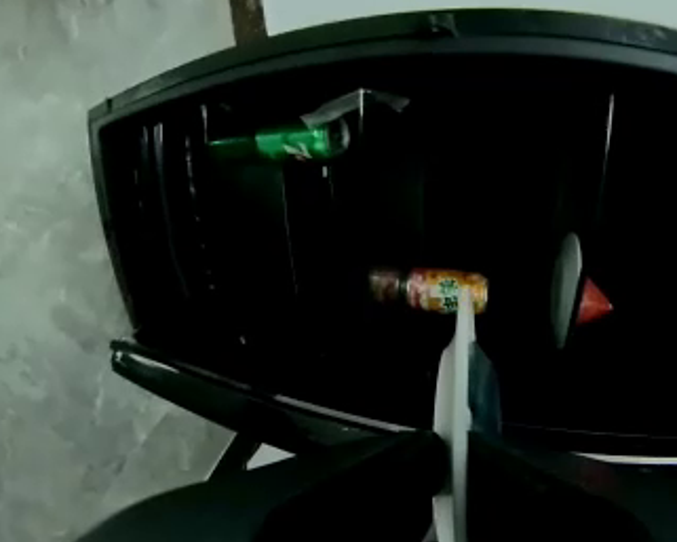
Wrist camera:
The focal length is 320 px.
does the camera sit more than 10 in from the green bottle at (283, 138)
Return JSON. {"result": true}
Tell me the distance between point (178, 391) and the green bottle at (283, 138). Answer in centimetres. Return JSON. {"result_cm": 35.6}
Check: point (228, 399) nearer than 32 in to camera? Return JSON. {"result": true}
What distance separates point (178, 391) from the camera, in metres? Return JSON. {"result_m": 0.422}
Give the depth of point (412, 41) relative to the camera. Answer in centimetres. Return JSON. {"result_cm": 19.0}
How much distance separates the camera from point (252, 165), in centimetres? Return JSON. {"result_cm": 50.0}
